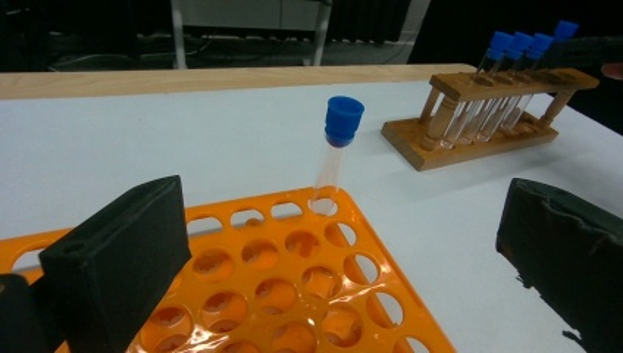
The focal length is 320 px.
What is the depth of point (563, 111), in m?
0.508
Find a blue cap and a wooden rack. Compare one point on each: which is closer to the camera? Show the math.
Blue cap: at (344, 111), depth ≈ 14.0 cm
Wooden rack: at (413, 136), depth ≈ 33.3 cm
Comparison: 14.0 < 33.3
Closer: blue cap
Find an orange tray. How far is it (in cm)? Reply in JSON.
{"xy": [291, 283], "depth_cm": 14.8}
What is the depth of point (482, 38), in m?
1.215
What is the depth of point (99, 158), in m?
0.252
